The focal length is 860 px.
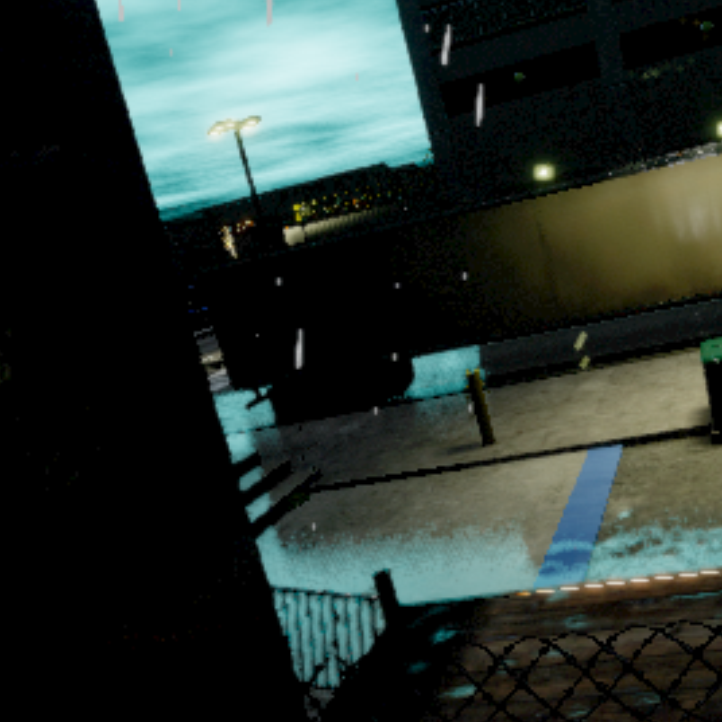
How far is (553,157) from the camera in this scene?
3649cm

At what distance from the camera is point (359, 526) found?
11.6m

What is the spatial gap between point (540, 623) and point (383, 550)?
7.36 m

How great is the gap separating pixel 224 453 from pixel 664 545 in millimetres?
6384

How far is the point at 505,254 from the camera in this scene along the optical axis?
16926 millimetres

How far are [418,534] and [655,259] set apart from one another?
820 cm

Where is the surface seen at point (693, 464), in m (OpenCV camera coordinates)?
(4.22, 1.32, 10.35)

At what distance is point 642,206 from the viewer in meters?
15.7

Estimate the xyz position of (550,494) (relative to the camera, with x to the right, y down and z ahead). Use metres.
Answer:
(2.44, 1.70, 10.68)

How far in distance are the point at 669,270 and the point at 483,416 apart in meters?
5.35

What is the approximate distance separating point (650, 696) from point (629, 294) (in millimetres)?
14456

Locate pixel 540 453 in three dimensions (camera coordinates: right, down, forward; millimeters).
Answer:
(2649, 1364, 12326)

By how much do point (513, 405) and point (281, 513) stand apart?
4.86 m

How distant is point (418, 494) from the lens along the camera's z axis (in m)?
12.3

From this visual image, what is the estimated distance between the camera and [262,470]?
1425 centimetres

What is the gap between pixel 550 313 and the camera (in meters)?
16.8

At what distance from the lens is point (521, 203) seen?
16.6 meters

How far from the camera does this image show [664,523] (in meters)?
8.88
